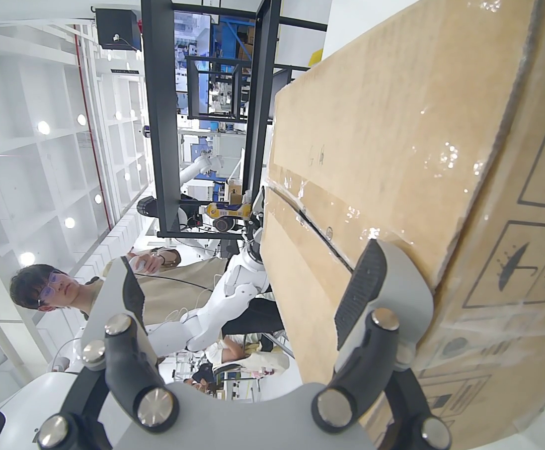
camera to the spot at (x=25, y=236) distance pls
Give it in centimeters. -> It's about 338.1cm away.
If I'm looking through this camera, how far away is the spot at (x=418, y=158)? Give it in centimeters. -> Roughly 8.9cm.
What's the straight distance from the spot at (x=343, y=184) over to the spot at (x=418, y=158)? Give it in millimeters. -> Straight line: 56mm.
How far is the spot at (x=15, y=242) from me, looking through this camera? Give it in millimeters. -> Maybe 3279mm.
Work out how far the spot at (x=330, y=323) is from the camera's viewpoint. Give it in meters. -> Approximately 0.155m.
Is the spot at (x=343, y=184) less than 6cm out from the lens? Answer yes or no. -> no
